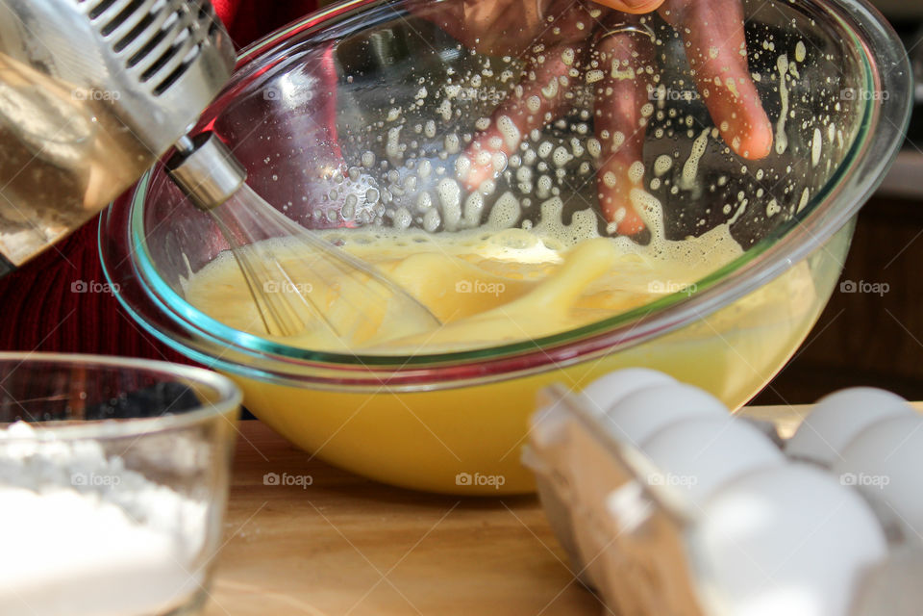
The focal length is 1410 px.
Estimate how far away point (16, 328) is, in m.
0.83
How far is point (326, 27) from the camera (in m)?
0.70
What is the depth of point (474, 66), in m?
0.72
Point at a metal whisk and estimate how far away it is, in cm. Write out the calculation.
Position in the image: (288, 255)
Edge pixels: (171, 159), (411, 332)
Apparent size = √((411 - 171)² + (332 - 159)²) = 296 px
True size ≈ 13.2 cm
Depth = focal length · true size / apparent size = 1410 · 13.2 / 296 = 62.9 cm
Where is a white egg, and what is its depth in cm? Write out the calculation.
Position in the image: (709, 453)
Edge pixels: (651, 459), (778, 448)
Apparent size = √((778 - 651)² + (459 - 448)²) = 127 px
True size ≈ 3.9 cm
Depth = focal length · true size / apparent size = 1410 · 3.9 / 127 = 43.3 cm
